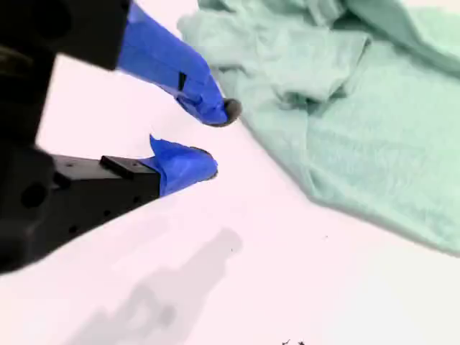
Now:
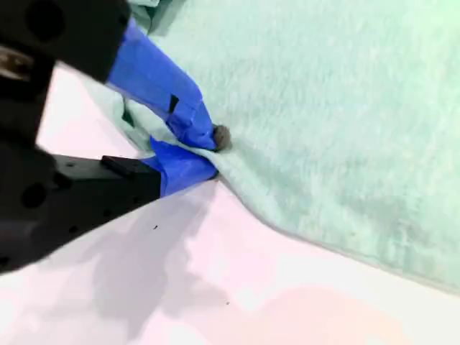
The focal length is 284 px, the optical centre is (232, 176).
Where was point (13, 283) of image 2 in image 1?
[119, 275]
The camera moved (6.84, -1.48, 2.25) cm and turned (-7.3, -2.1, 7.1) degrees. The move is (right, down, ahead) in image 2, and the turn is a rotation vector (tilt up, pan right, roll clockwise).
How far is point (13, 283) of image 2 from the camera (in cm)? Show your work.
In image 1: (119, 275)
Lens distortion: small
With the camera's turn undone = (119, 275) rotated by (7.3, 2.1, -7.1) degrees = (145, 247)
Disparity in x = 145 - 13 = 132 px
Pixels from centre = 145 - 232 = -87 px
Depth = (focal length * move right - pixels from centre * move ahead) / disparity = (284 * 6.84 - (-87) * 2.25) / 132 = (1942.56 - (-195.75)) / 132 = 2138.31 / 132 = 16.2 cm
